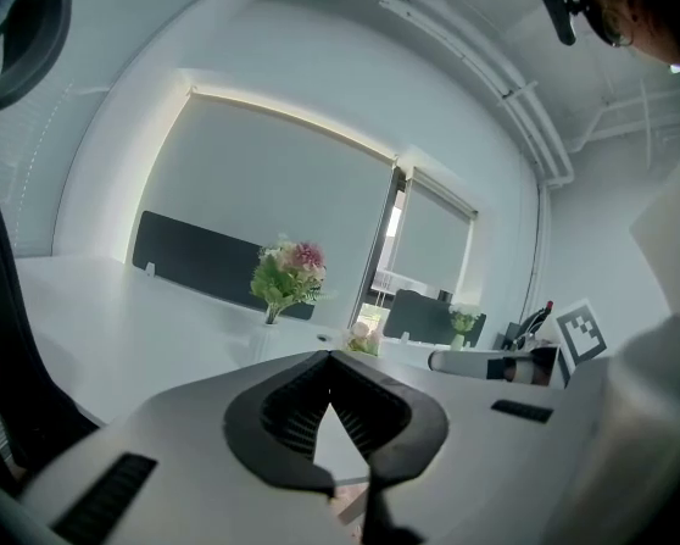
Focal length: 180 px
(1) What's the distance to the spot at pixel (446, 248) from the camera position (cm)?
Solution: 119.7 cm.
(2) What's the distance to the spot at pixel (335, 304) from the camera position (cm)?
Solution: 94.5 cm.
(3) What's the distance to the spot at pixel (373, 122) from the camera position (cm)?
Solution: 74.9 cm.
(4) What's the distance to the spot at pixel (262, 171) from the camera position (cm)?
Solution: 75.1 cm.
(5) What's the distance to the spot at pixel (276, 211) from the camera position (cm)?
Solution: 79.7 cm.
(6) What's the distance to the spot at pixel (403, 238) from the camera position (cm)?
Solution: 105.9 cm.
